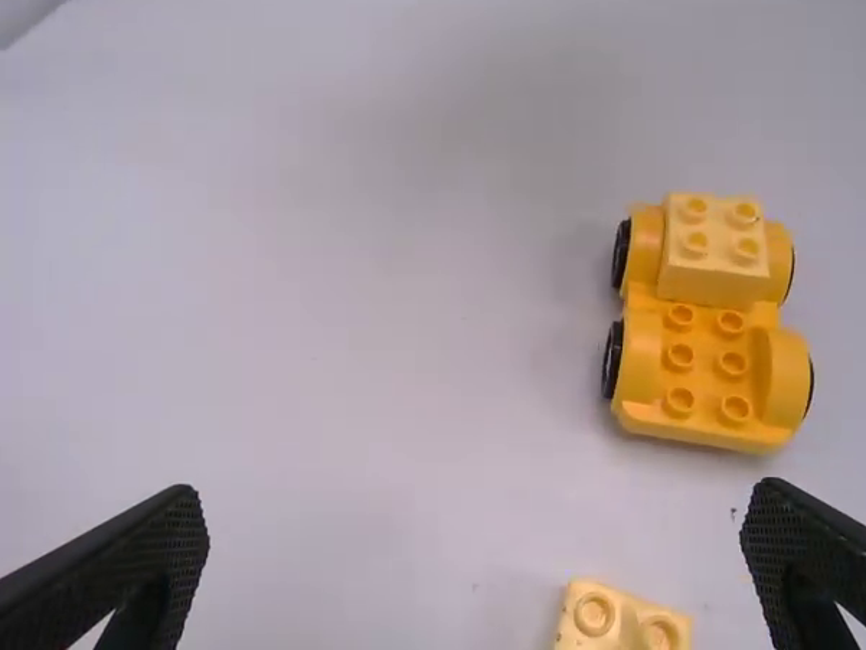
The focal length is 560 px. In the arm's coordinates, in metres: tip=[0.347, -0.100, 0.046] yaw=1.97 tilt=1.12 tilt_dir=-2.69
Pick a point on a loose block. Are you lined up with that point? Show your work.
Loose block: pixel (620, 623)
Where the gripper would land, going straight down: (508, 606)
Error right in the picture ~ 0.030 m
Error up in the picture ~ -0.007 m
Picture right, in the arm's axes = (cos(yaw), sin(yaw)) = (cos(1.97), sin(1.97)) = (-0.389, 0.921)
Picture up, in the arm's axes = (-sin(yaw), cos(yaw)) = (-0.921, -0.389)
Move = error right * picture right + error up * picture up = 0.030 * (-0.389, 0.921) + (-0.007) * (-0.921, -0.389) = (-0.005, 0.030) m
Goal = tip + move = (0.347, -0.100) + (-0.005, 0.030) = (0.342, -0.070) m
Distance to move = sqrt((-0.005)**2 + 0.030**2) = 0.030 m
Lined up (within 0.02 m)? 0.030 >= 0.02, so no
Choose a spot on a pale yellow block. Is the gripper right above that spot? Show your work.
Pale yellow block: pixel (713, 254)
Where the gripper would land, going straight down: (508, 606)
Error right in the picture ~ 0.074 m
Error up in the picture ~ 0.095 m
Picture right, in the arm's axes = (cos(yaw), sin(yaw)) = (cos(1.97), sin(1.97)) = (-0.389, 0.921)
Picture up, in the arm's axes = (-sin(yaw), cos(yaw)) = (-0.921, -0.389)
Move = error right * picture right + error up * picture up = 0.074 * (-0.389, 0.921) + 0.095 * (-0.921, -0.389) = (-0.116, 0.031) m
Goal = tip + move = (0.347, -0.100) + (-0.116, 0.031) = (0.231, -0.069) m
Distance to move = sqrt((-0.116)**2 + 0.031**2) = 0.120 m
Lined up (within 0.02 m)? 0.120 >= 0.02, so no
